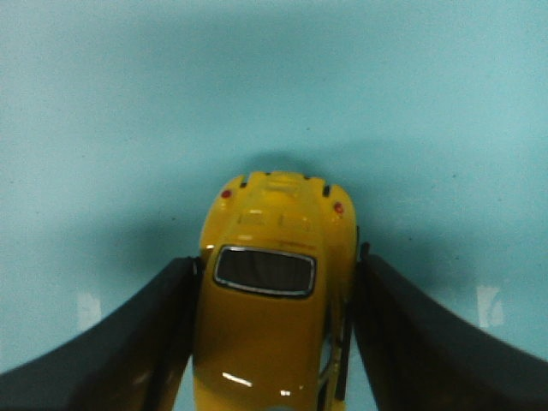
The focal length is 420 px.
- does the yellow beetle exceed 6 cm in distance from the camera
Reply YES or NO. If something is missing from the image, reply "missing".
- YES
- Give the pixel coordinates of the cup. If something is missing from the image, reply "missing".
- missing
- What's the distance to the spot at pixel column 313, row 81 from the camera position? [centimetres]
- 16.5 cm
